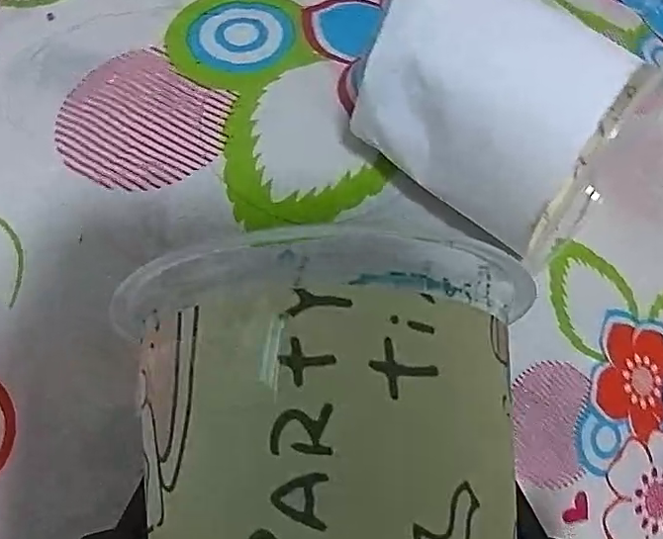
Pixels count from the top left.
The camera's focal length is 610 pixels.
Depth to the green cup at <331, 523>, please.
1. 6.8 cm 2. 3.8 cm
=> 1.
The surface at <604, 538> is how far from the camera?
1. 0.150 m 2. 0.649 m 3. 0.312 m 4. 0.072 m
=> 1.
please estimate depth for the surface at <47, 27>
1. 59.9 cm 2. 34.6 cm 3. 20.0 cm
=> 3.
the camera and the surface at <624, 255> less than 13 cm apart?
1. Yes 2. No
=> 2.
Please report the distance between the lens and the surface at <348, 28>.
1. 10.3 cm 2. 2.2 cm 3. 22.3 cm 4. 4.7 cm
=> 3.
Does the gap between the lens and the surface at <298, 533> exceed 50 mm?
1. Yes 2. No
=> 1.
